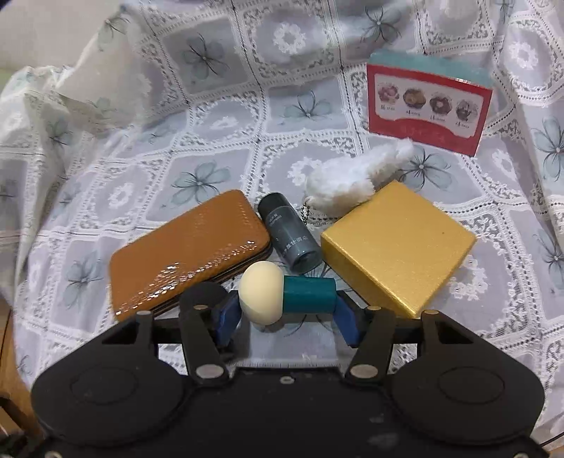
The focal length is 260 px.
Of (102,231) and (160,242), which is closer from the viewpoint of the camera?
(160,242)

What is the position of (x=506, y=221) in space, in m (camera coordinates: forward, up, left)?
(0.179, 0.009, -0.198)

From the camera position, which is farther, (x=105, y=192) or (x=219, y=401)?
(x=105, y=192)

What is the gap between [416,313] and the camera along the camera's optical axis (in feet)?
0.439

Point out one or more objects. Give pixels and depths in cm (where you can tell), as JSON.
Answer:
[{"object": "fluffy white plush keychain", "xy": [347, 181], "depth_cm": 18.0}, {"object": "dark grey cylindrical bottle", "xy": [290, 237], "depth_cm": 18.7}, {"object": "lace floral tablecloth", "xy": [219, 116]}, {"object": "teal cylindrical handle", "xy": [285, 298], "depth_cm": 12.9}, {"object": "glossy tan textured case", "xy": [186, 250], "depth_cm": 20.3}, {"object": "gold cardboard box", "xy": [398, 244], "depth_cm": 16.3}]

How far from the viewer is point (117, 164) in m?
0.334

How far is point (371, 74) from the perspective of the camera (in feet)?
0.765

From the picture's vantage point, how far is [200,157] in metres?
0.314

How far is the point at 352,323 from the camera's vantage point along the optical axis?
101 mm

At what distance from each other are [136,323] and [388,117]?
0.992 ft

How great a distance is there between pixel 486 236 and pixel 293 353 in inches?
7.42

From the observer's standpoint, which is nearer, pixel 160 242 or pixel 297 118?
pixel 160 242

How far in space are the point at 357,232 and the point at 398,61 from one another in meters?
0.200

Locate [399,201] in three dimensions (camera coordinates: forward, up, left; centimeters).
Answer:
(18.4, 2.2, -8.3)

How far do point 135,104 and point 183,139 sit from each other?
0.472 ft

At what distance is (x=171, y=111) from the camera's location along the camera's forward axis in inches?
14.84

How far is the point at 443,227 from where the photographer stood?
0.539ft

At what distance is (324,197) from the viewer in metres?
0.186
